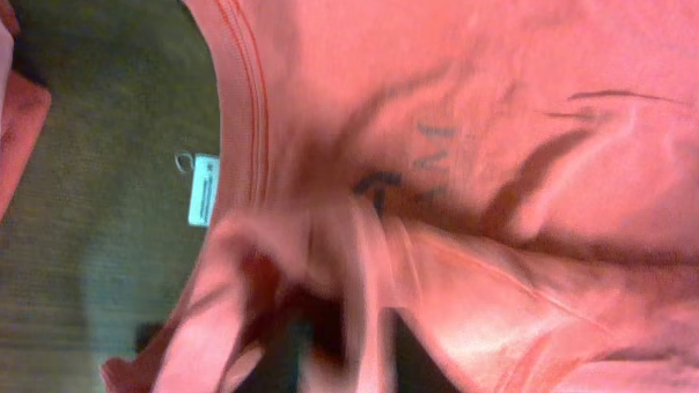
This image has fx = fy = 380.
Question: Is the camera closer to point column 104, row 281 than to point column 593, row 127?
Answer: Yes.

